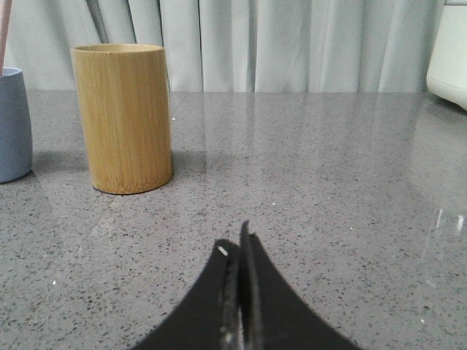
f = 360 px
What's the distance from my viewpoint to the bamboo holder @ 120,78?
Roughly 11.8 inches.
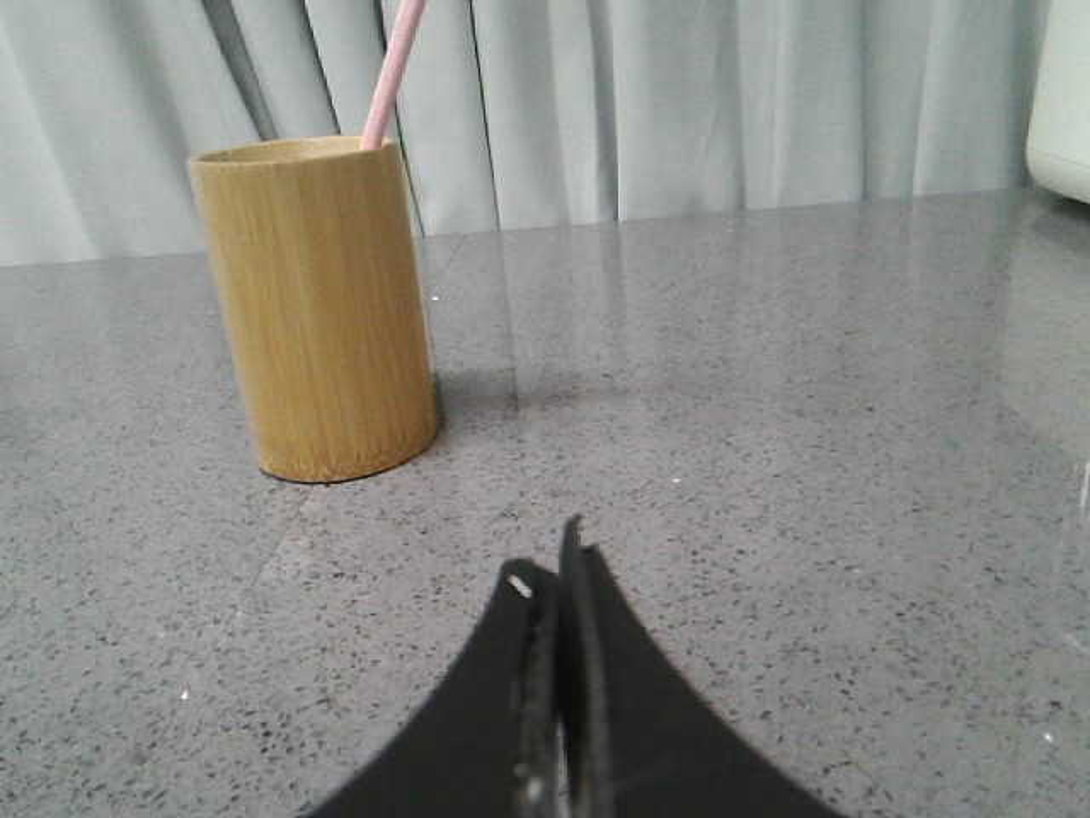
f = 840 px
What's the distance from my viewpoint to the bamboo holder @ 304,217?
Roughly 12.1 inches.
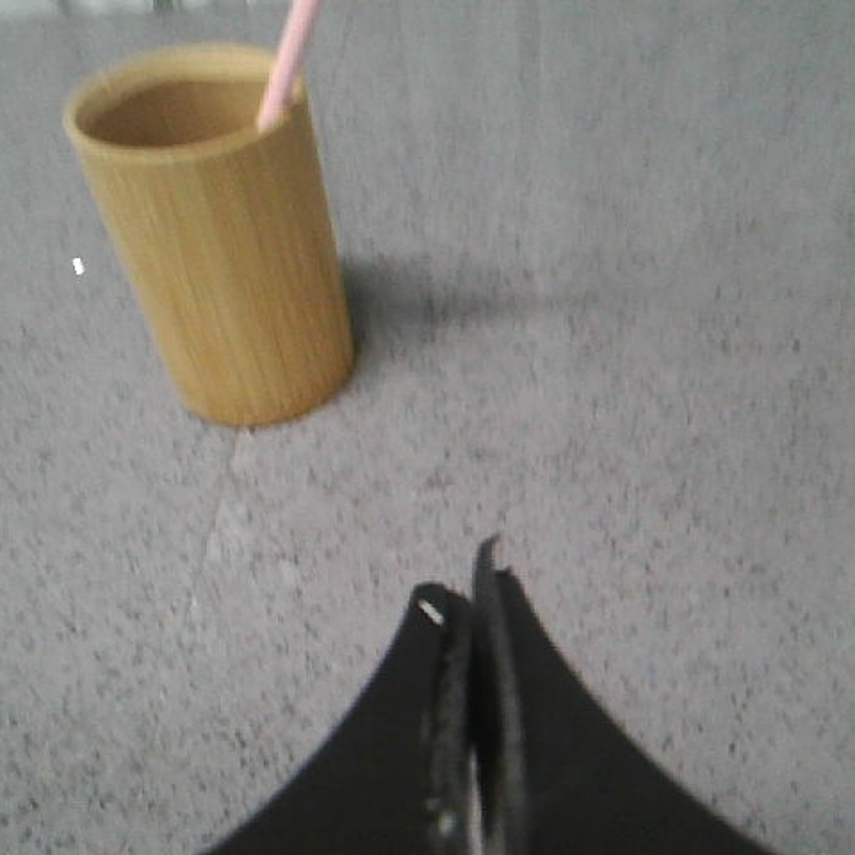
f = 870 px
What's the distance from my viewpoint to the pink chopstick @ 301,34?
Roughly 10.8 inches.
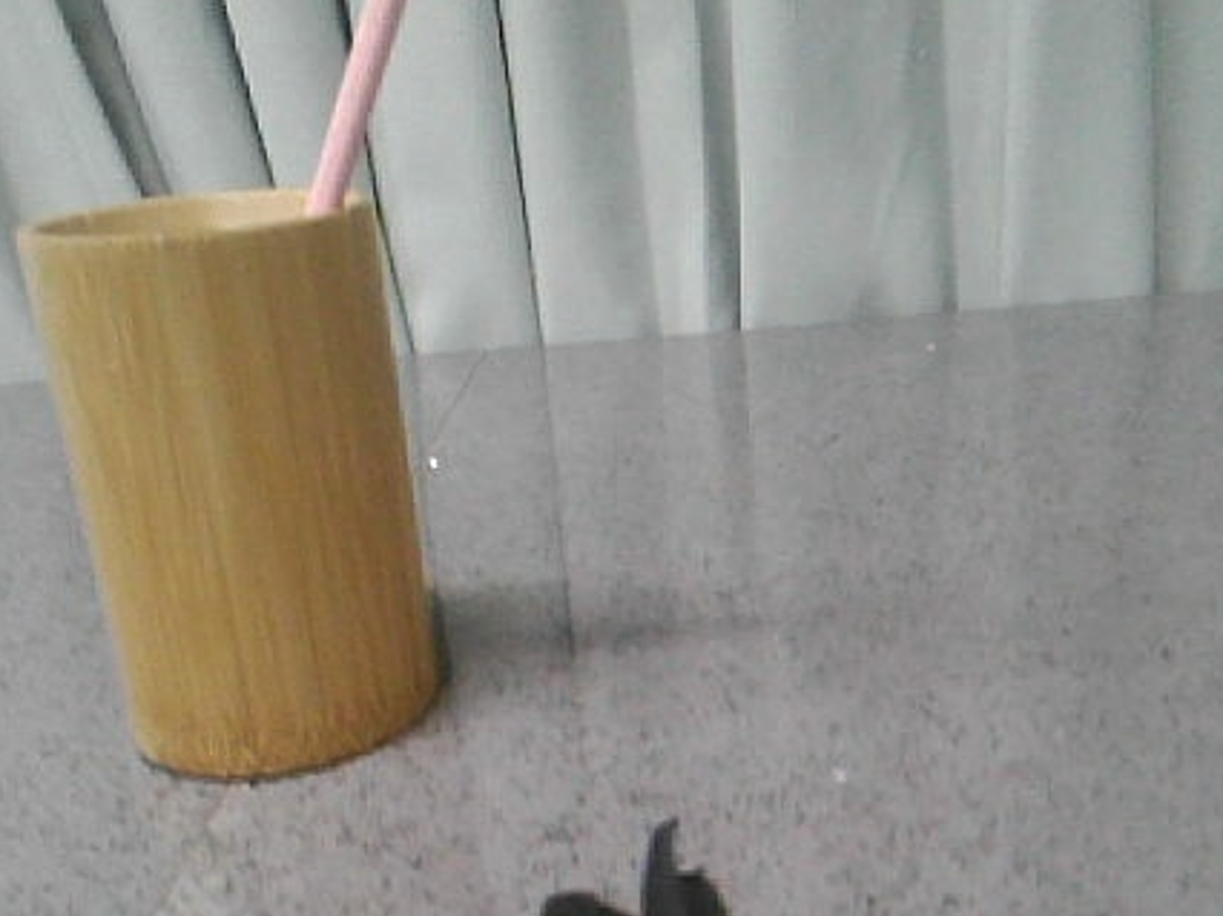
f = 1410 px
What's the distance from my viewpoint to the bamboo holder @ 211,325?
Roughly 12.1 inches.
